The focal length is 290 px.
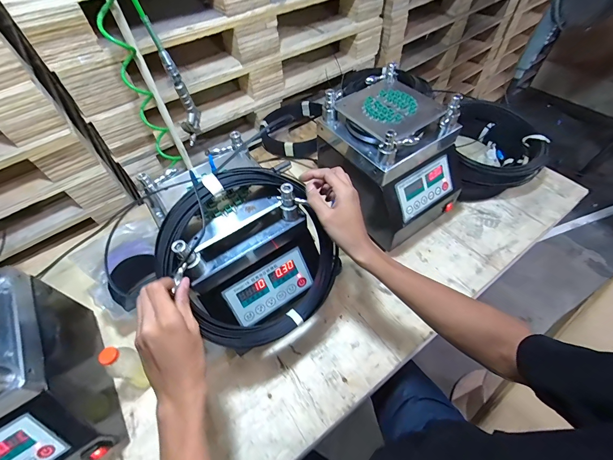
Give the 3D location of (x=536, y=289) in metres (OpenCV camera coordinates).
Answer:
(1.143, 0.298, 1.456)

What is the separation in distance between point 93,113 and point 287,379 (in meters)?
0.788

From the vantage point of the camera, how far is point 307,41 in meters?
1.016

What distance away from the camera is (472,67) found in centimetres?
177.5

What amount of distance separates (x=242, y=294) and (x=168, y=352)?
17.7cm

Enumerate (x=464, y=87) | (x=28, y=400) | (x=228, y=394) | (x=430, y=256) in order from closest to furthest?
1. (x=28, y=400)
2. (x=228, y=394)
3. (x=430, y=256)
4. (x=464, y=87)

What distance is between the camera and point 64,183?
2.700 feet

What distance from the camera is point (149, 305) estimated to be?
0.336 meters

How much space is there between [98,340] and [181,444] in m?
0.438

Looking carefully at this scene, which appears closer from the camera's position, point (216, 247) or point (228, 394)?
point (216, 247)

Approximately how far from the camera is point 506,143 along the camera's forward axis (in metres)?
0.849

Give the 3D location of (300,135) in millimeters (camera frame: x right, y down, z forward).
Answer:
(-21, -323, 998)

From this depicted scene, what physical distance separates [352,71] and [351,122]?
65.6cm

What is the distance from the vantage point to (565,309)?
1403 mm

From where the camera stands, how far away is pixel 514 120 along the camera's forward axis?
854 millimetres

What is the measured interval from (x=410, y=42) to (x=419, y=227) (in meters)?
0.946

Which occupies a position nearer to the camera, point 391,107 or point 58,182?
point 391,107

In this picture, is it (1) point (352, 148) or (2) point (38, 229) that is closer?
(1) point (352, 148)

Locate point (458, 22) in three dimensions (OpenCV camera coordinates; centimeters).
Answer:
(68.4, -93.3, 131.5)

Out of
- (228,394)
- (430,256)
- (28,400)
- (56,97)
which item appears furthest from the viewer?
(56,97)

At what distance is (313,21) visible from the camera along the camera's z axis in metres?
0.990

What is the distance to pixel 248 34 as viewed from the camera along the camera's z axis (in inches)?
32.54

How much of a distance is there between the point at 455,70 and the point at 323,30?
1235 millimetres
